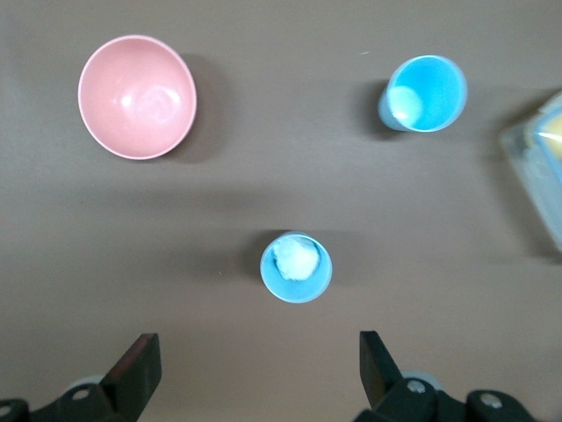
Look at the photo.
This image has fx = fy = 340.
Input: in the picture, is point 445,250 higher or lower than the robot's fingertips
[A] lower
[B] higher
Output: B
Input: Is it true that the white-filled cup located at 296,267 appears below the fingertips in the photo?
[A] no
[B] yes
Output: A
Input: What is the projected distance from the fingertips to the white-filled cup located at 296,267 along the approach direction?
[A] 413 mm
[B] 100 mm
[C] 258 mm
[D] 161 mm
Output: C
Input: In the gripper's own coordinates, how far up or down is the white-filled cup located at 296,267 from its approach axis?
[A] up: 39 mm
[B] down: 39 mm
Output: B
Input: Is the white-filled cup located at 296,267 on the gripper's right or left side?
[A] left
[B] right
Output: B
